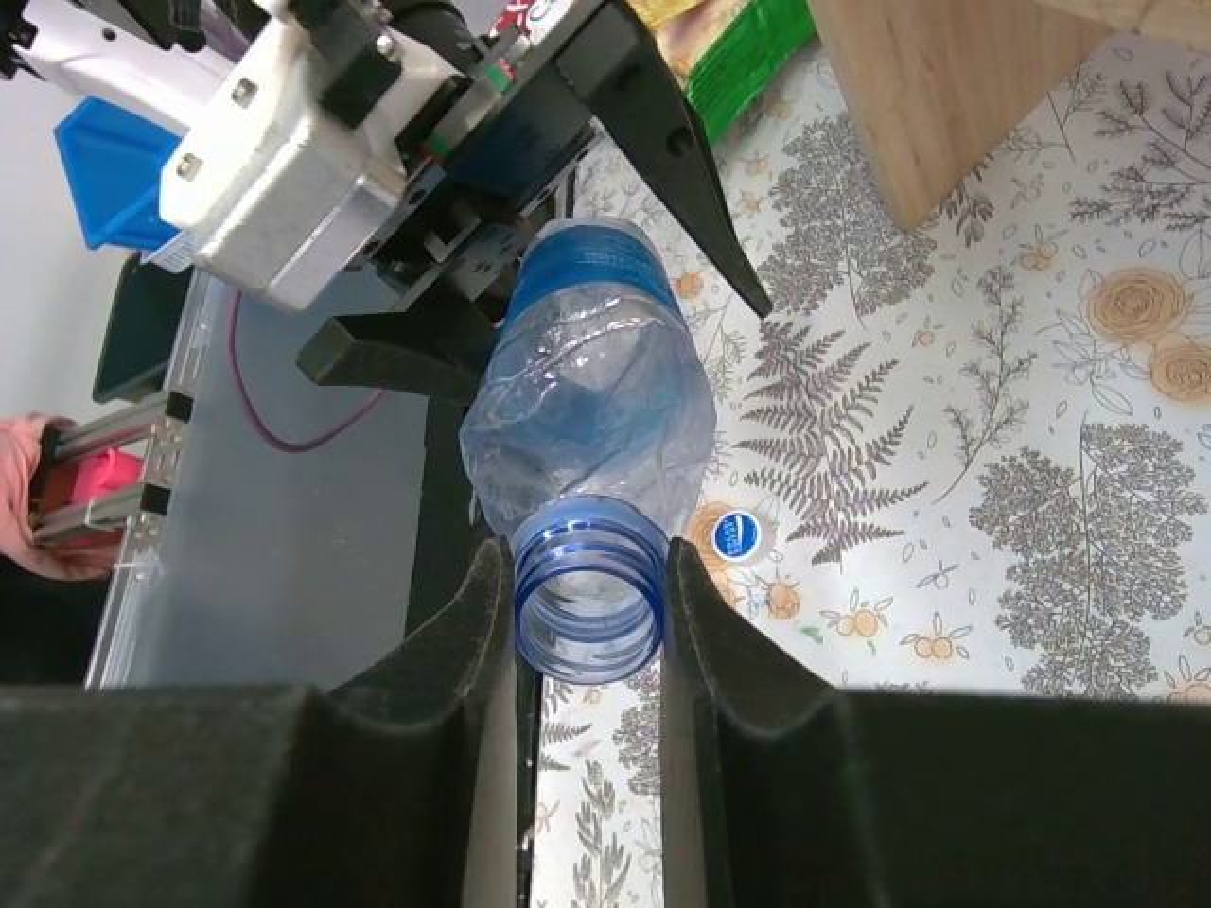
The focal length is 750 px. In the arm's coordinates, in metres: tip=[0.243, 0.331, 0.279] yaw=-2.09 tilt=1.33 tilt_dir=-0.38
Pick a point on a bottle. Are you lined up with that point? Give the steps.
Bottle: pixel (587, 436)
Spot straight below the gripper: (599, 557)
Offset right in the picture: about -0.013 m
Offset up in the picture: about 0.037 m
Picture right, in the arm's axes = (cos(yaw), sin(yaw)) = (cos(-2.09), sin(-2.09)) = (-0.496, -0.868)
Picture up, in the arm's axes = (-sin(yaw), cos(yaw)) = (0.868, -0.496)
Move = offset right * picture right + offset up * picture up = -0.013 * (-0.496, -0.868) + 0.037 * (0.868, -0.496) = (0.039, -0.007) m
New position = tip + move = (0.243, 0.331) + (0.039, -0.007) = (0.282, 0.324) m
Length of the move = sqrt(0.039^2 + (-0.007)^2) = 0.040 m
Lined up (within 0.02 m)? 0.040 >= 0.02, so no
